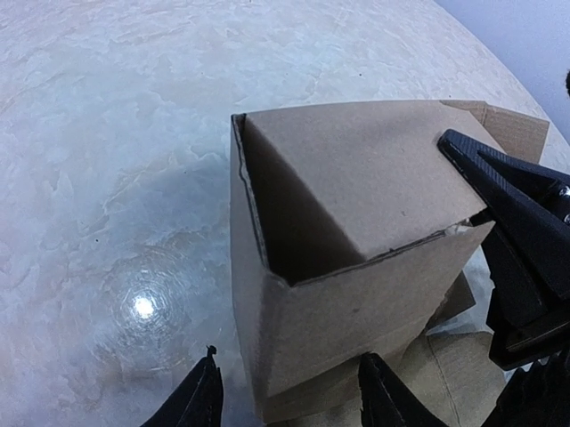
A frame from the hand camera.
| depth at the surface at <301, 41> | 28 cm |
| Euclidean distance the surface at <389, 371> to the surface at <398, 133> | 8 cm |
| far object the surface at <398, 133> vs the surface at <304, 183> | the surface at <398, 133> |
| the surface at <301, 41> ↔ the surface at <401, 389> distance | 30 cm |
